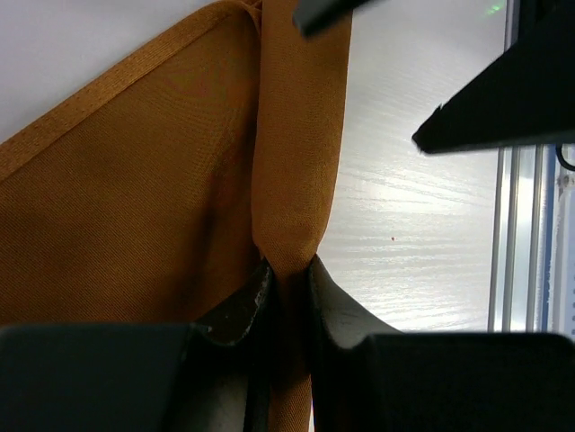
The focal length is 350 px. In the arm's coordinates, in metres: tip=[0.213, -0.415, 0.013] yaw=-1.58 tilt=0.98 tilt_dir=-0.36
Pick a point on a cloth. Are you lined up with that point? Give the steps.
Cloth: at (189, 166)
Spot straight below the gripper: (283, 260)
Gap right in the picture: about -0.040 m
Gap up in the picture: about 0.038 m
Picture right, in the arm's axes = (cos(yaw), sin(yaw)) = (cos(-1.58), sin(-1.58)) = (-0.009, -1.000)
Picture up, in the arm's axes = (-sin(yaw), cos(yaw)) = (1.000, -0.009)
Move = gap right * picture right + gap up * picture up = -0.040 * (-0.009, -1.000) + 0.038 * (1.000, -0.009) = (0.038, 0.040) m
New position = tip + move = (0.213, -0.415) + (0.038, 0.040) = (0.251, -0.375) m
Distance to move = sqrt(0.038^2 + 0.040^2) = 0.055 m
Lined up (within 0.02 m)? 0.055 >= 0.02, so no
